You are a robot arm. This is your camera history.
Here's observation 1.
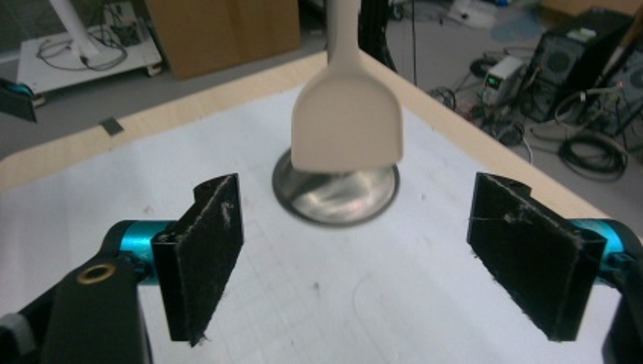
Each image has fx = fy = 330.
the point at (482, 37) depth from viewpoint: 2.04 m
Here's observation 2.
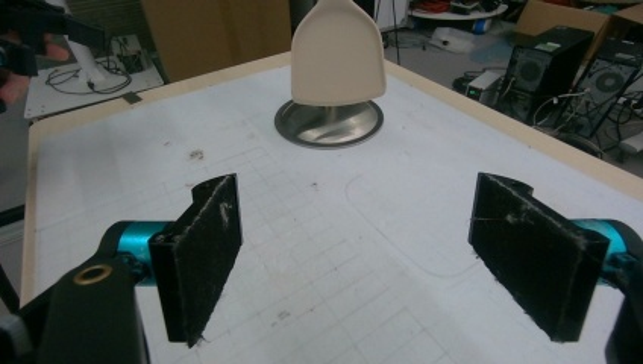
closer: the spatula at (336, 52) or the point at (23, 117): the spatula at (336, 52)
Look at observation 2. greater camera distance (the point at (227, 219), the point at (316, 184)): the point at (316, 184)
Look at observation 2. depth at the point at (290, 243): 0.30 m
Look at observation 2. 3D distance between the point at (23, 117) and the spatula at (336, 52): 2.20 m
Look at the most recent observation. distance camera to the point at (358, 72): 0.40 m
